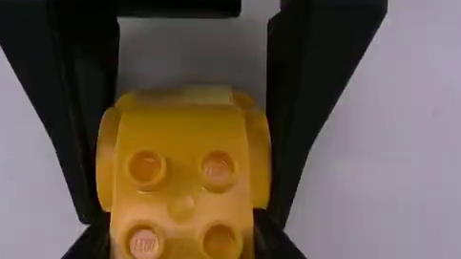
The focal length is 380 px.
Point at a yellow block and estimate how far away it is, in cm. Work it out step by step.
Pixel: (183, 153)
Edges: (101, 203), (266, 203)
Size in the image = 266 - 101 = 165 px
Actual size ≈ 4.2 cm
Distance = focal length · actual size / size in the image = 380 · 4.2 / 165 = 9.7 cm
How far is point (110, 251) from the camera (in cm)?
8.0
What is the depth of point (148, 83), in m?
0.159
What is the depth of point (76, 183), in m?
0.118
